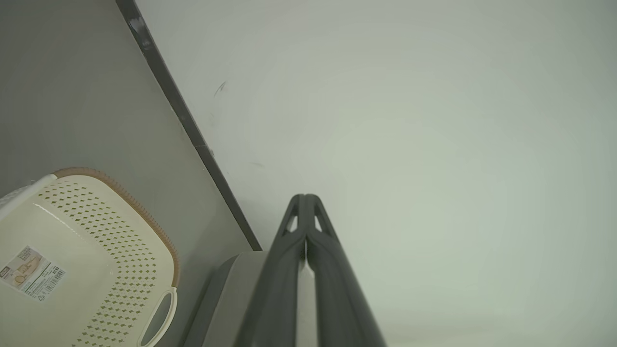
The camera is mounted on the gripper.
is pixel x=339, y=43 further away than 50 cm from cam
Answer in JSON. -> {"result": false}
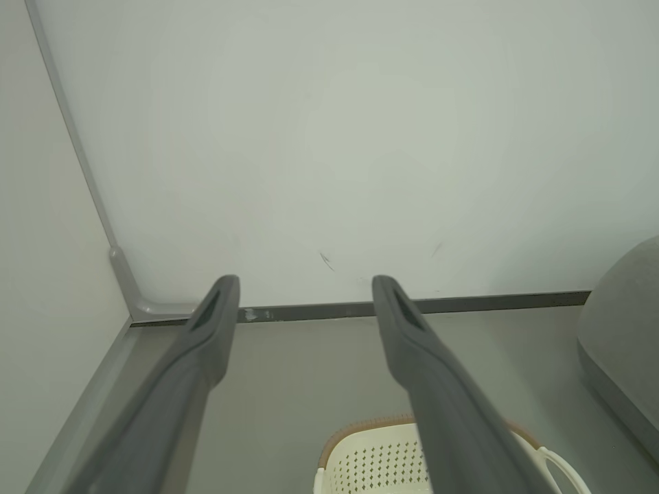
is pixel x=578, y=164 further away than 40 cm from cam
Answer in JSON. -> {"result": true}
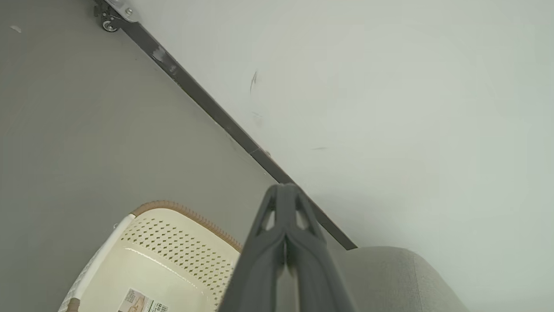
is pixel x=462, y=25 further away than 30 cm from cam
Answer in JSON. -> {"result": true}
